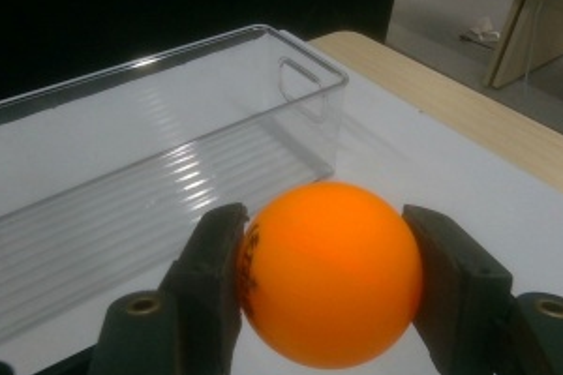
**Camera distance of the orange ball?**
7.4 cm.

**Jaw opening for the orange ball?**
3.6 cm.

